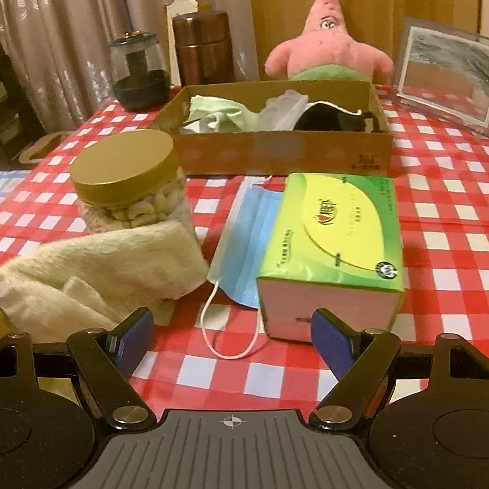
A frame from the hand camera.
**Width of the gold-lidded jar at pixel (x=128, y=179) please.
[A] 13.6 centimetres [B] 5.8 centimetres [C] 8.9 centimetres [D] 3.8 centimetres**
[C]

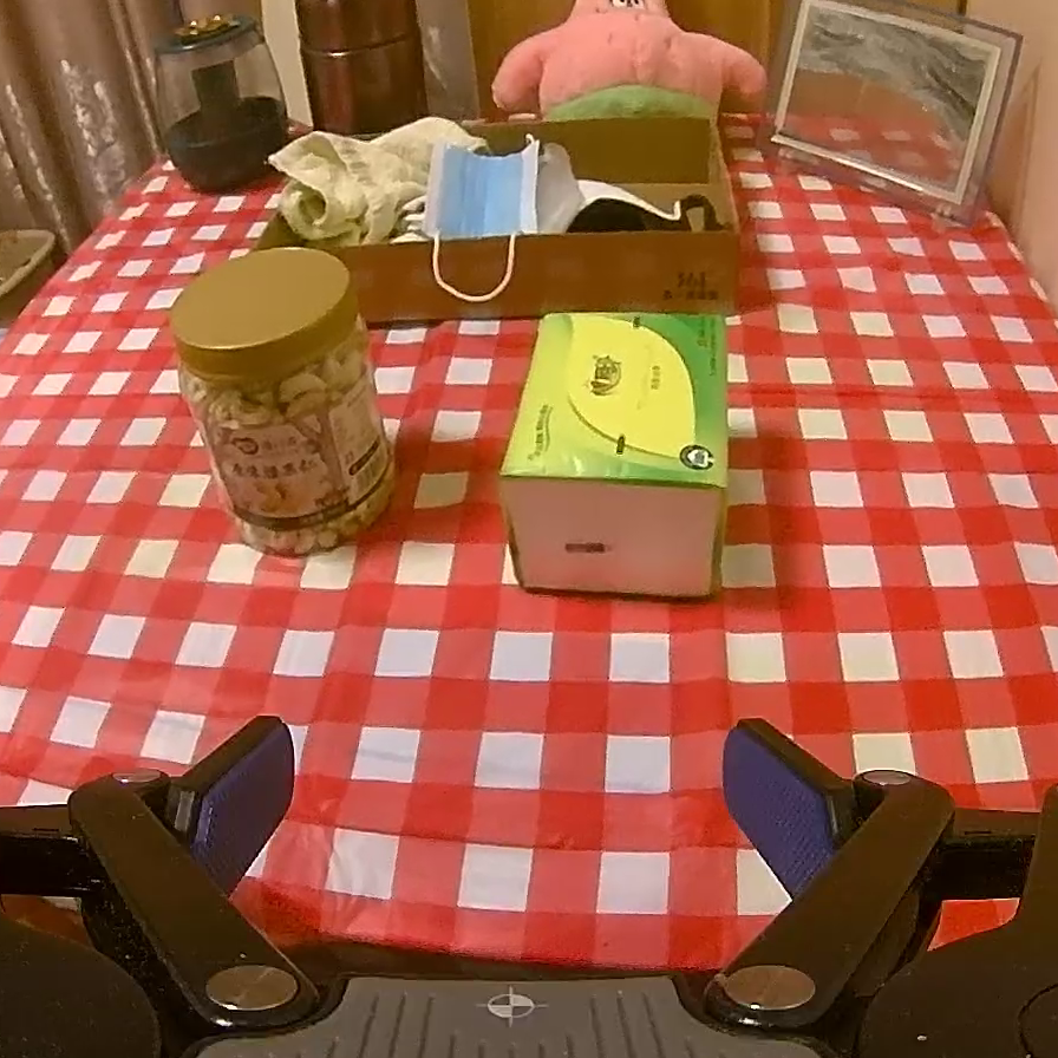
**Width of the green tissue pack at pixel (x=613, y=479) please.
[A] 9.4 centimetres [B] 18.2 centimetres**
[A]

